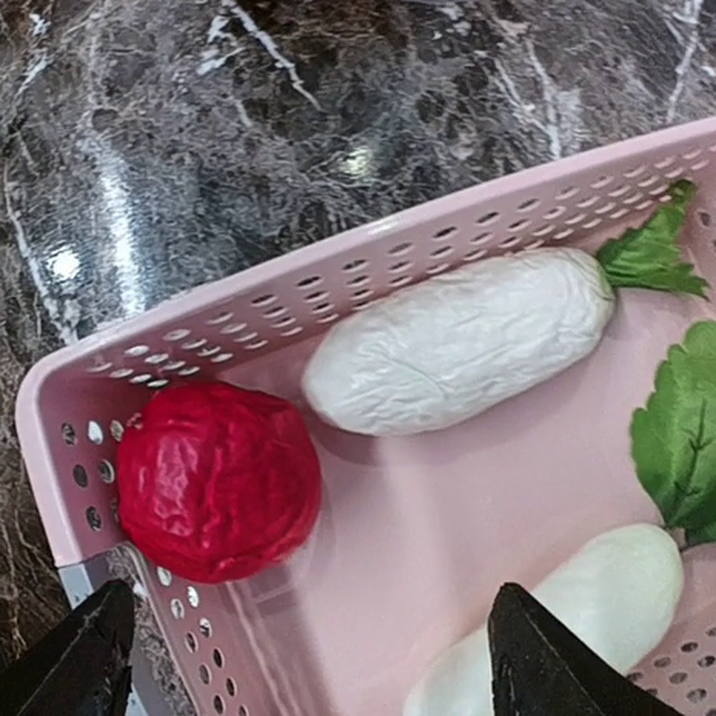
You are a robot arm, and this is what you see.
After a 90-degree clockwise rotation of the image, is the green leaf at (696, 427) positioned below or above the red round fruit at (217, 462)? Below
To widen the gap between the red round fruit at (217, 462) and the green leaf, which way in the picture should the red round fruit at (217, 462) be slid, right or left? Left
